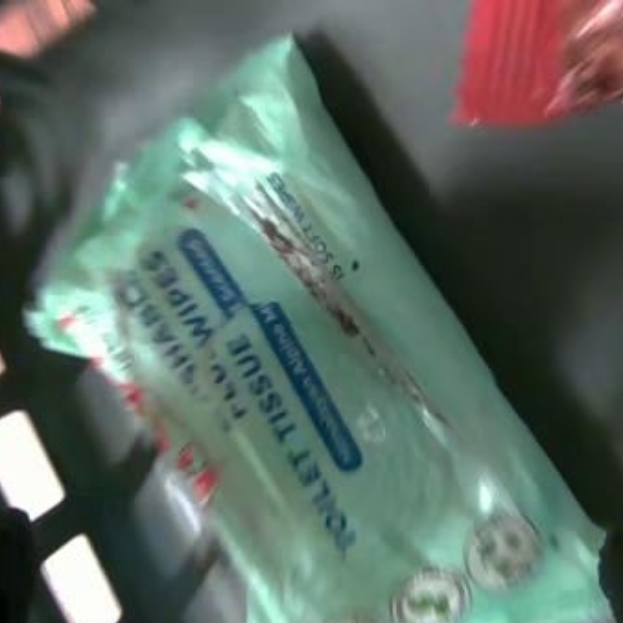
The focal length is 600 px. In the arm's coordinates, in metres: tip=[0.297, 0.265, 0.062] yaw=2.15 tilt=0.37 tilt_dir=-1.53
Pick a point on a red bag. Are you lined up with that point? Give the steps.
Red bag: pixel (566, 56)
Going straight down, the gripper lands at: (327, 509)
Offset right in the picture ≈ 0.031 m
Offset up in the picture ≈ 0.073 m
Picture right, in the arm's axes = (cos(yaw), sin(yaw)) = (cos(2.15), sin(2.15)) = (-0.547, 0.837)
Picture up, in the arm's axes = (-sin(yaw), cos(yaw)) = (-0.837, -0.547)
Move = offset right × picture right + offset up × picture up = 0.031 × (-0.547, 0.837) + 0.073 × (-0.837, -0.547) = (-0.078, -0.014) m
Target = tip + move = (0.297, 0.265) + (-0.078, -0.014) = (0.219, 0.251) m
Distance to move = √((-0.078)² + (-0.014)²) = 0.079 m
Lined up (within 0.02 m)? 0.079 ≥ 0.02, so no
